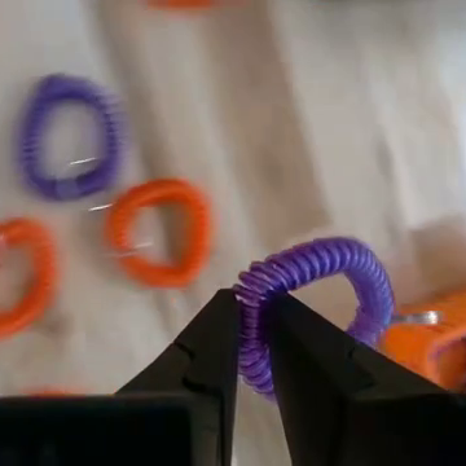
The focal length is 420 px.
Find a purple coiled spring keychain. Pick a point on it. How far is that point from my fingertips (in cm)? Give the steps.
Where the fingertips would meet: pixel (257, 304), depth: about 10.9 cm
Purple coiled spring keychain: pixel (58, 89), depth: about 18.9 cm
Ahead = object depth - fingertip depth = 18.9 - 10.9 = 8.0 cm
Right of the fingertips: about -8.2 cm
Down from the fingertips: about -8.4 cm
Distance = sqrt(ahead^2 + right^2 + down^2) = sqrt(8.0^2 + (-8.2)^2 + (-8.4)^2) = 14.2 cm
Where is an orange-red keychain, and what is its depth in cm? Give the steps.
Location: (159, 192)
Edges: (105, 233), (211, 233)
Size in the image = 211 - 105 = 106 px
Physical size: about 5.1 cm
Depth = focal length * physical size / size in the image = 420 * 5.1 / 106 = 20.2 cm
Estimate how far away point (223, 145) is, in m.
0.21
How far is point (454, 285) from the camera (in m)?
0.24
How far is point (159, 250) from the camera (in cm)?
20.8
